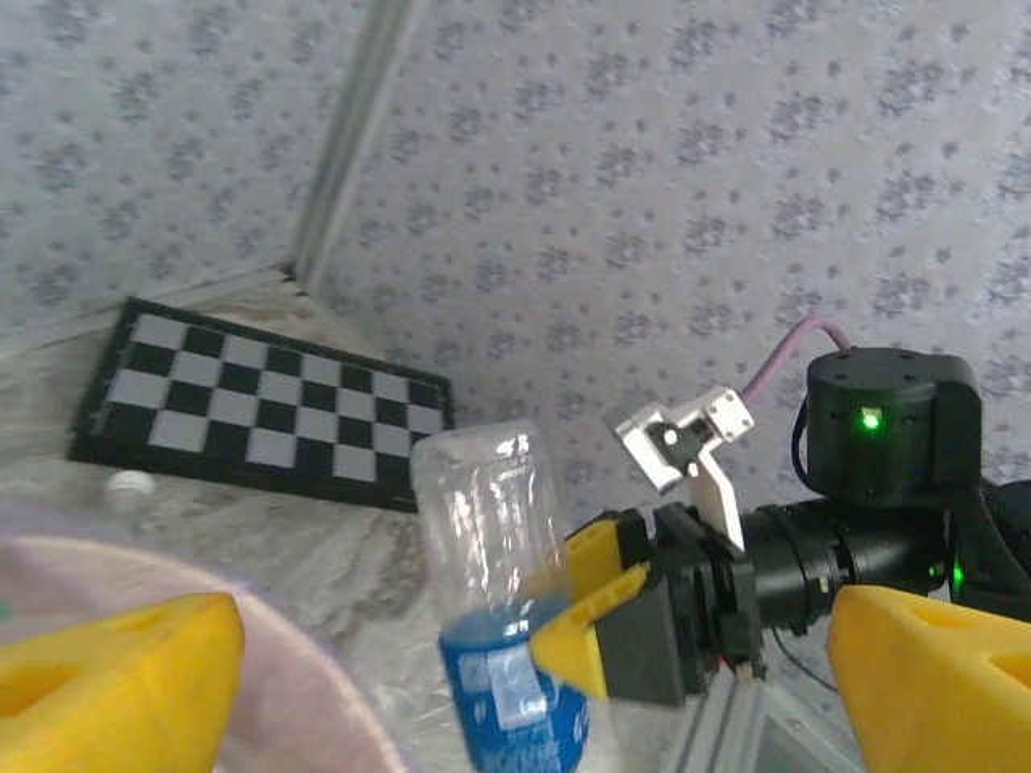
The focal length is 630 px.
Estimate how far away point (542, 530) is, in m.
0.307
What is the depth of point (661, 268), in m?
0.663
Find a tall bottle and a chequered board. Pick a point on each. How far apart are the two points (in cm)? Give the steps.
Tall bottle: pixel (480, 479), depth: about 30.2 cm
Chequered board: pixel (195, 395), depth: about 58.8 cm
Difference across the image: about 28.9 cm
Depth difference = 58.8 - 30.2 = 28.6 cm
Straight-line distance = sqrt(difference across the image^2 + depth difference^2) = sqrt(28.9^2 + 28.6^2) = 40.7 cm
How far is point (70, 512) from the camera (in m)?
0.503
